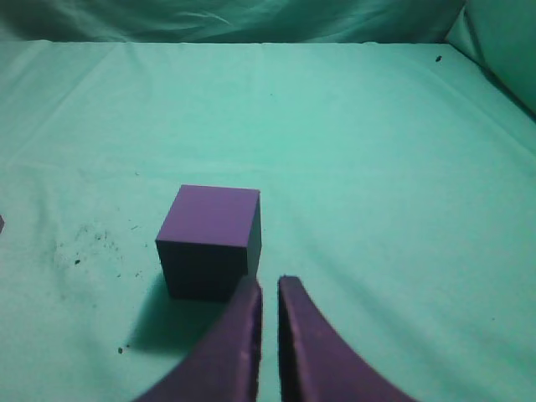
**Q: lateral offset of the cube block at 210,239 from the end effector's fingertips.**
0.031 m to the left

**find the forward offset of the cube block at 210,239 from the fingertips along the gripper's axis**
~0.110 m

